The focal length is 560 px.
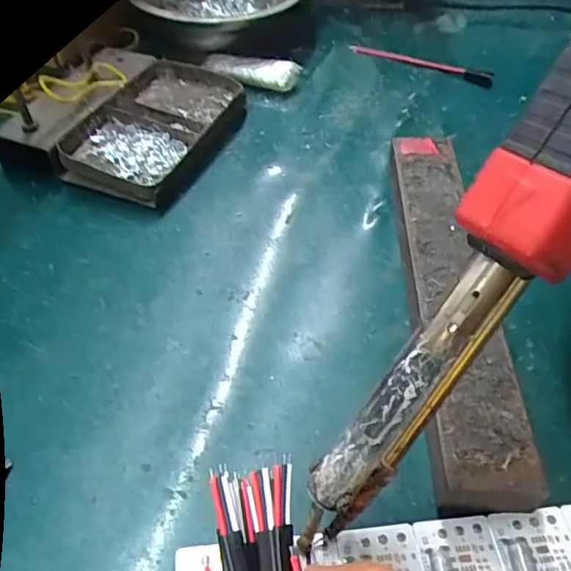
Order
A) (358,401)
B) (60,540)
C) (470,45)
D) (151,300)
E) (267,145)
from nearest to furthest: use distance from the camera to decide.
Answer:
(60,540) < (358,401) < (151,300) < (267,145) < (470,45)

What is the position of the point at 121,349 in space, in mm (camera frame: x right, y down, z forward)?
(-68, 27, 230)

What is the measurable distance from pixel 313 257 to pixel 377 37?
9.34 inches

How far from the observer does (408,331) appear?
237mm

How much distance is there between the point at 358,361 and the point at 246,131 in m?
0.172

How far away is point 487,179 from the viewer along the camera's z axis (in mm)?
140

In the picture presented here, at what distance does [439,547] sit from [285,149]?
222mm

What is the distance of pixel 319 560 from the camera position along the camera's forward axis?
17.6 centimetres

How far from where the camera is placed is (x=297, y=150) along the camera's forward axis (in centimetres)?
31.9

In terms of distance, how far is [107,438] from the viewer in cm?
20.3

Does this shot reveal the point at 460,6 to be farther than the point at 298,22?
Yes

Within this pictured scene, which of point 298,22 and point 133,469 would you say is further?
point 298,22

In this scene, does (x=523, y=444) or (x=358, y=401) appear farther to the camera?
(x=358, y=401)

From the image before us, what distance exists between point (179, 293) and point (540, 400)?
155 mm

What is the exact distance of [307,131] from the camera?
334mm

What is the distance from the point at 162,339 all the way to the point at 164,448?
0.162 ft

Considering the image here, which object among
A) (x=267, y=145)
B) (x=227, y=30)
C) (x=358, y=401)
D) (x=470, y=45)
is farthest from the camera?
(x=470, y=45)

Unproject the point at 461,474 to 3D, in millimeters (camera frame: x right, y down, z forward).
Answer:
(56, 60, 177)

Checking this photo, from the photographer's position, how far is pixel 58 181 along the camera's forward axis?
29.7 cm

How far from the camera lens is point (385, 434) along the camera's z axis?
0.153 metres

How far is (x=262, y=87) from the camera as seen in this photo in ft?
1.189

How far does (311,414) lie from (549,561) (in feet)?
0.295

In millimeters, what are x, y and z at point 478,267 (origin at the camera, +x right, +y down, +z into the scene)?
(51, -5, 146)
